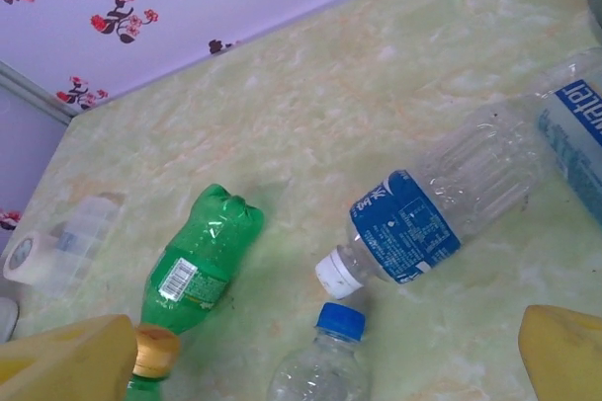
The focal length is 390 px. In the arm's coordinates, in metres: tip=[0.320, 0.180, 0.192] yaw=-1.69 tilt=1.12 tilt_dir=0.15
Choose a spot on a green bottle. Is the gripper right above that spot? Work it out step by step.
Green bottle: pixel (194, 270)
Going straight down, the gripper lands at: (475, 398)
Error right in the picture ≈ -0.182 m
Error up in the picture ≈ 0.095 m
Picture right, in the arm's axes = (cos(yaw), sin(yaw)) = (cos(-1.69), sin(-1.69)) = (-0.119, -0.993)
Picture up, in the arm's axes = (-sin(yaw), cos(yaw)) = (0.993, -0.119)
Move = error right · picture right + error up · picture up = -0.182 · (-0.119, -0.993) + 0.095 · (0.993, -0.119) = (0.116, 0.169) m
Goal = tip + move = (0.320, 0.180) + (0.116, 0.169) = (0.436, 0.349) m
Length of the move = √(0.116² + 0.169²) = 0.205 m
Lined up (within 0.02 m)? 0.205 ≥ 0.02, so no
